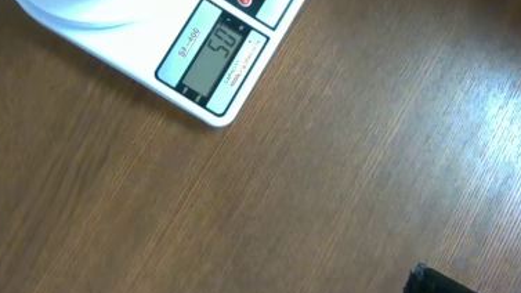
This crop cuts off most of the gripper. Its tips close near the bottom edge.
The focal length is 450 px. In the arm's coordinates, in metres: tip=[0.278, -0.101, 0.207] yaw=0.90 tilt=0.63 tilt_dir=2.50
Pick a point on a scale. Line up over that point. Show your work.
Scale: at (214, 32)
Going straight down, the gripper lands at: (206, 233)
Offset right in the picture ~ 0.007 m
Offset up in the picture ~ 0.138 m
Picture right, in the arm's axes = (cos(yaw), sin(yaw)) = (cos(0.90), sin(0.90)) = (0.622, 0.783)
Picture up, in the arm's axes = (-sin(yaw), cos(yaw)) = (-0.783, 0.622)
Move = offset right * picture right + offset up * picture up = 0.007 * (0.622, 0.783) + 0.138 * (-0.783, 0.622) = (-0.104, 0.091) m
Target = tip + move = (0.278, -0.101) + (-0.104, 0.091) = (0.174, -0.010) m
Distance to move = sqrt((-0.104)**2 + 0.091**2) = 0.138 m
Lined up to begin with (within 0.02 m)? 0.138 >= 0.02, so no
